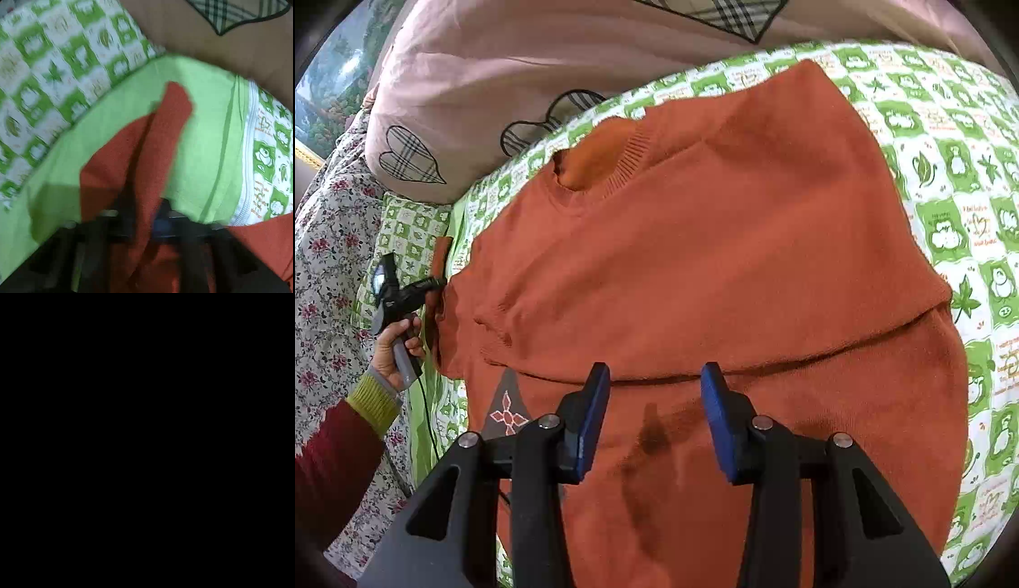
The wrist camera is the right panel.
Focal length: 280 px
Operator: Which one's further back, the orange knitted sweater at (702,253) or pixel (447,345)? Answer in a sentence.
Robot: Of the orange knitted sweater at (702,253) and pixel (447,345), the camera is farther from pixel (447,345).
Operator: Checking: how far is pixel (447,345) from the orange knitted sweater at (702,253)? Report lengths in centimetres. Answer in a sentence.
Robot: Measured in 3D, the distance from pixel (447,345) to the orange knitted sweater at (702,253) is 41.0 centimetres.
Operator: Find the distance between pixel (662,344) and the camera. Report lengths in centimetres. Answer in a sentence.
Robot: The distance between the lens and pixel (662,344) is 18.0 centimetres.
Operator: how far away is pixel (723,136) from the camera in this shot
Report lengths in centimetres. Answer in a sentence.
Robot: Pixel (723,136) appears at a camera distance of 17.5 centimetres.
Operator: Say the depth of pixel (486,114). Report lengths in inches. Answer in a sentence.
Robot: The distance from the camera to pixel (486,114) is 10.6 inches.
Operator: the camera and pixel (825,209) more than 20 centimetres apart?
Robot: No
